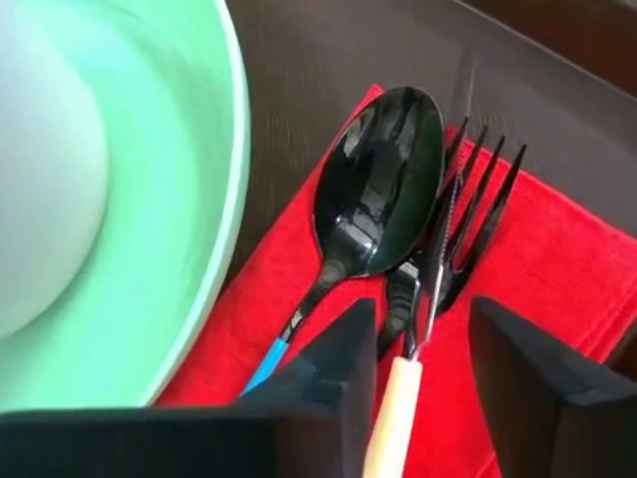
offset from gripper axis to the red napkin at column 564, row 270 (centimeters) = 4.7 to the right; 0.1 up
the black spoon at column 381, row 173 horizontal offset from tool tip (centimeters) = 1.0 to the left
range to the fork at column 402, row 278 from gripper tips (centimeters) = 3.5
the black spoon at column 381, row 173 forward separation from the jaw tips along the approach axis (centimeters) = 4.2
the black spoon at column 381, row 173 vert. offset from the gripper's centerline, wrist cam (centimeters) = 2.8 up
